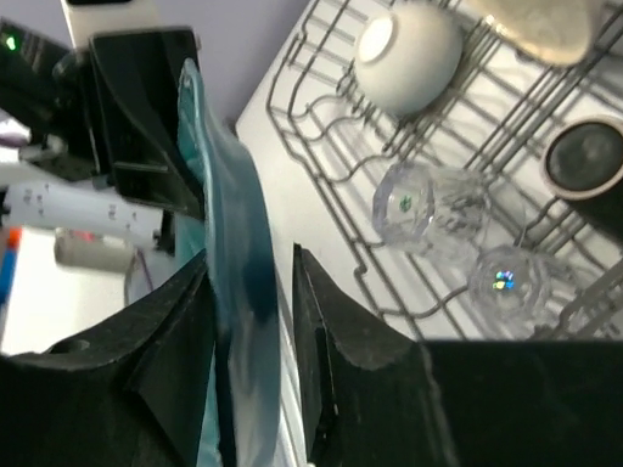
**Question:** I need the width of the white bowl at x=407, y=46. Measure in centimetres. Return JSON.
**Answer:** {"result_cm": 10.4}

